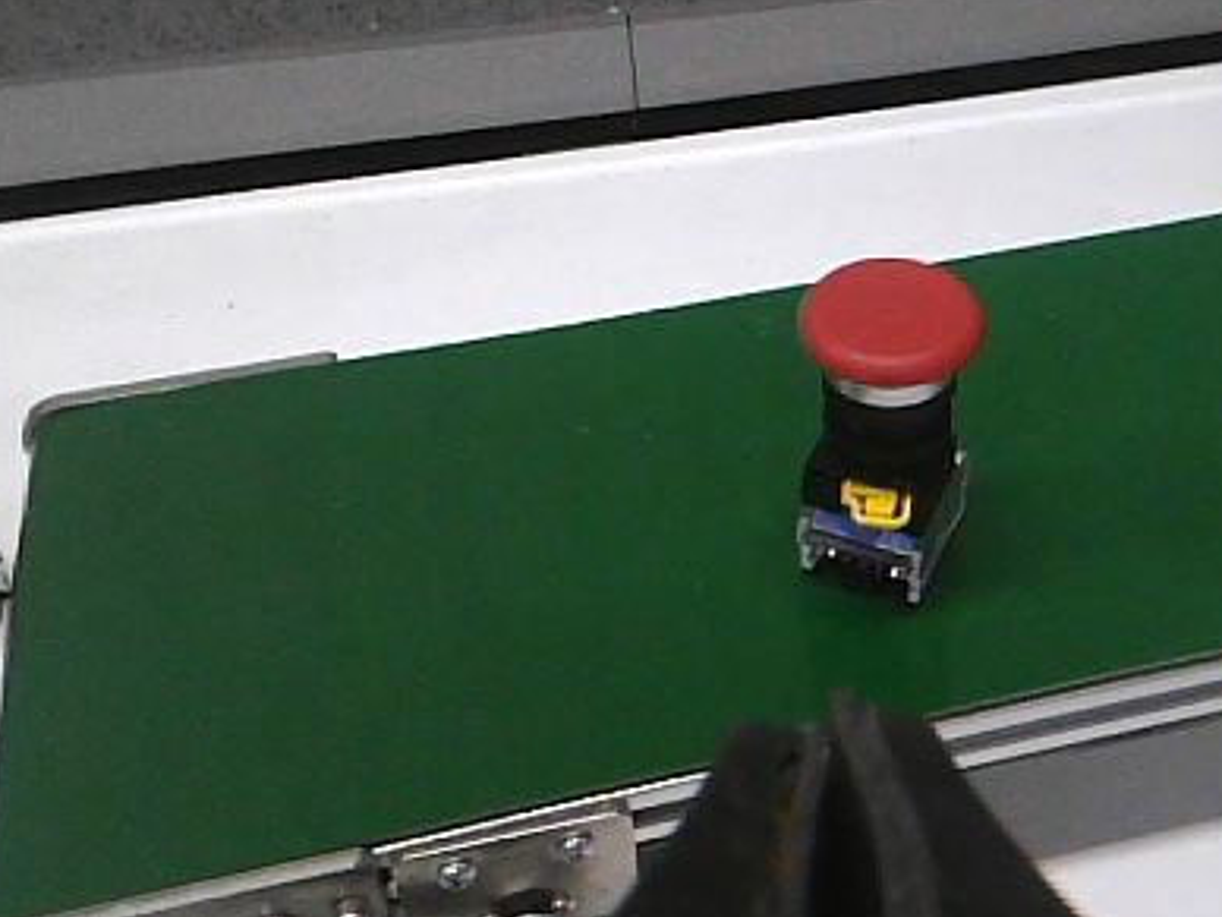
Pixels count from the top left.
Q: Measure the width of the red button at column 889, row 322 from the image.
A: Around 0.037 m.
